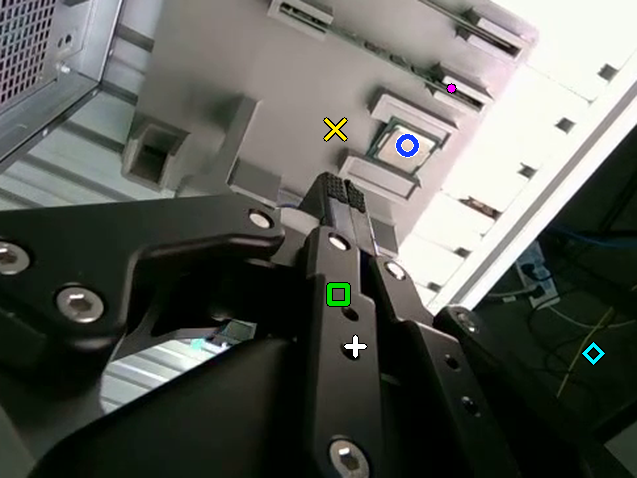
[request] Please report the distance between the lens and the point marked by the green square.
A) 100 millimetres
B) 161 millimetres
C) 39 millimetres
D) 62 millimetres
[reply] A
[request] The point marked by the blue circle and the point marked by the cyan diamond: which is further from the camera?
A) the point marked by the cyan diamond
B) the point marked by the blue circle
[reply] A
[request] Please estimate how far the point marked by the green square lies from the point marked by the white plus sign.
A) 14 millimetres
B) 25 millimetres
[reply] A
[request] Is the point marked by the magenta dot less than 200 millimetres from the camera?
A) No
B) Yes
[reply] A
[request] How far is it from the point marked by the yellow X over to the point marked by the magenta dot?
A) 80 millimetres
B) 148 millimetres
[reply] A
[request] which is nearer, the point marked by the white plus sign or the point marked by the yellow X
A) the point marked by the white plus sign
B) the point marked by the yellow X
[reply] A
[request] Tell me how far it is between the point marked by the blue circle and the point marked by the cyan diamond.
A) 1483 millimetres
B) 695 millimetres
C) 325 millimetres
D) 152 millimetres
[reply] A
